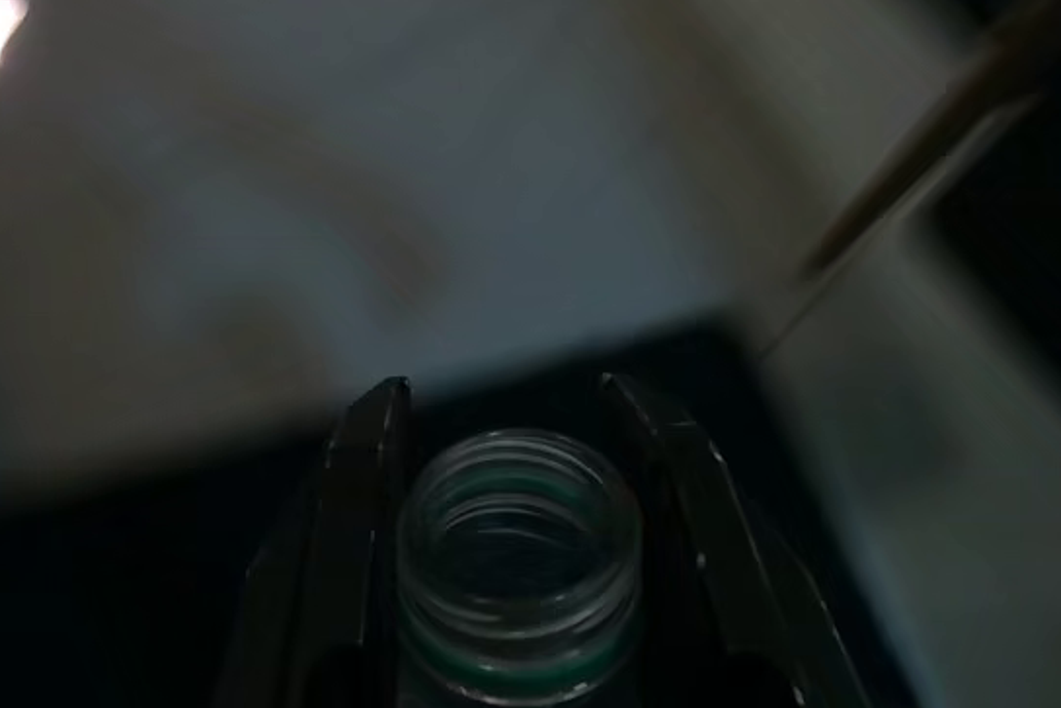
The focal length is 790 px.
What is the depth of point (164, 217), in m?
0.847
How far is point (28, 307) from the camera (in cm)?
81.7
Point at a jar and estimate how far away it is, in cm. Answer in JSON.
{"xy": [517, 521], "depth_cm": 9.4}
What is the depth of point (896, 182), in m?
0.918
